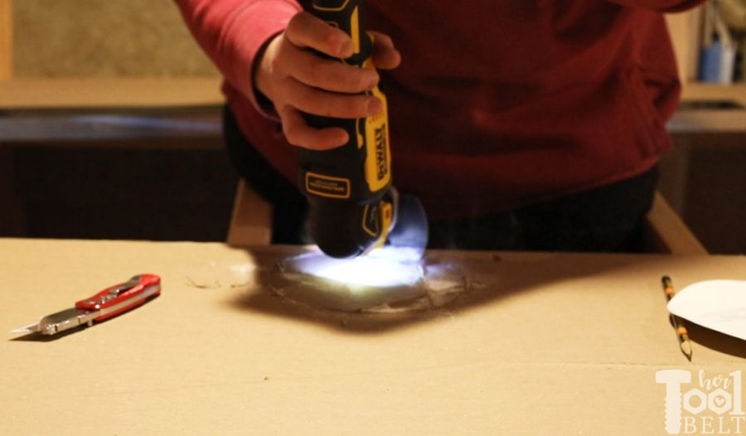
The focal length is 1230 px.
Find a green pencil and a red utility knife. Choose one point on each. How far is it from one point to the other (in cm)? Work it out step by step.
Green pencil: at (676, 321), depth: about 125.1 cm
Red utility knife: at (99, 306), depth: about 124.7 cm
Gap across the image: about 58.6 cm
Depth gap = 125.1 - 124.7 = 0.4 cm
Total distance = sqrt(gap across the image^2 + depth gap^2) = sqrt(58.6^2 + 0.4^2) = 58.6 cm
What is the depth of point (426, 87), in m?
1.53
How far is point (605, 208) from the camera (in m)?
1.63
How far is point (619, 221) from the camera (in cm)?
165.0
